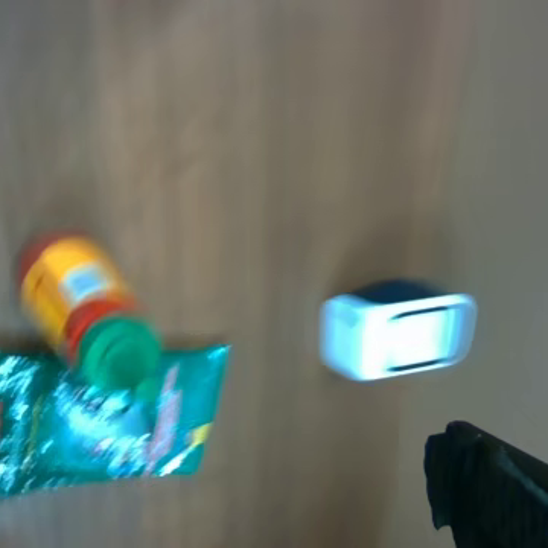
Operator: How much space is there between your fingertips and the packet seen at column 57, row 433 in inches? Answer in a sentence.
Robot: Distance from the claw tips to the packet seen at column 57, row 433 is estimated at 13.4 inches.
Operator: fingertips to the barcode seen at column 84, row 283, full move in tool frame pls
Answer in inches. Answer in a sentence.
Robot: The TCP reaches the barcode seen at column 84, row 283 after a tool-frame translation of 2.9 inches left, 2.6 inches down and 7.9 inches forward.
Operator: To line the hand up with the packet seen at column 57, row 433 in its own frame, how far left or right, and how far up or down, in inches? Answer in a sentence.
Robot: The sideways and vertical offset from the gripper's axis to the packet seen at column 57, row 433 is 4.7 inches left and 8.6 inches down.
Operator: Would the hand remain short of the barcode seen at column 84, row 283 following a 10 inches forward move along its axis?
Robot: no
